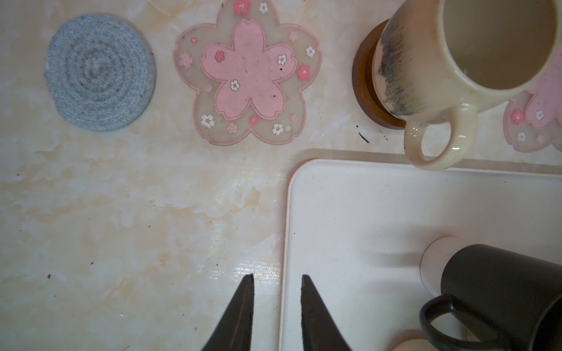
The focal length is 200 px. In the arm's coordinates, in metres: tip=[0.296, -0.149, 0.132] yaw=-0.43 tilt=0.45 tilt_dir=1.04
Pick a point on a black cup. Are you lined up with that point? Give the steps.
Black cup: at (500, 287)
Spot straight below the gripper: (270, 219)
Error right in the image ≈ 0.173 m
Error up in the image ≈ -0.033 m
Image right, in the arm's axes = (cos(yaw), sin(yaw)) = (cos(-0.43), sin(-0.43)) = (0.909, -0.417)
Image up, in the arm's axes = (-sin(yaw), cos(yaw)) = (0.417, 0.909)
Move = error right × image right + error up × image up = 0.173 × (0.909, -0.417) + (-0.033) × (0.417, 0.909) = (0.143, -0.102) m
Goal = tip + move = (0.296, -0.149) + (0.143, -0.102) = (0.439, -0.251) m
Distance to move = √(0.143² + (-0.102)²) = 0.176 m
Lined up (within 0.02 m)? 0.176 ≥ 0.02, so no
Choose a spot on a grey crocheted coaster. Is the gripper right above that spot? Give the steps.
Grey crocheted coaster: at (100, 76)
Spot straight below the gripper: (270, 219)
Error right in the image ≈ -0.169 m
Error up in the image ≈ 0.140 m
Image right, in the arm's axes = (cos(yaw), sin(yaw)) = (cos(-0.43), sin(-0.43)) = (0.909, -0.417)
Image up, in the arm's axes = (-sin(yaw), cos(yaw)) = (0.417, 0.909)
Move = error right × image right + error up × image up = -0.169 × (0.909, -0.417) + 0.140 × (0.417, 0.909) = (-0.095, 0.198) m
Goal = tip + move = (0.296, -0.149) + (-0.095, 0.198) = (0.201, 0.049) m
Distance to move = √((-0.095)² + 0.198²) = 0.220 m
Lined up (within 0.02 m)? 0.220 ≥ 0.02, so no
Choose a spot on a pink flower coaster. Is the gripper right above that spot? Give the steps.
Pink flower coaster: at (248, 61)
Spot straight below the gripper: (270, 219)
Error right in the image ≈ -0.021 m
Error up in the image ≈ 0.159 m
Image right, in the arm's axes = (cos(yaw), sin(yaw)) = (cos(-0.43), sin(-0.43)) = (0.909, -0.417)
Image up, in the arm's axes = (-sin(yaw), cos(yaw)) = (0.417, 0.909)
Move = error right × image right + error up × image up = -0.021 × (0.909, -0.417) + 0.159 × (0.417, 0.909) = (0.047, 0.153) m
Goal = tip + move = (0.296, -0.149) + (0.047, 0.153) = (0.343, 0.004) m
Distance to move = √(0.047² + 0.153²) = 0.160 m
Lined up (within 0.02 m)? 0.160 ≥ 0.02, so no
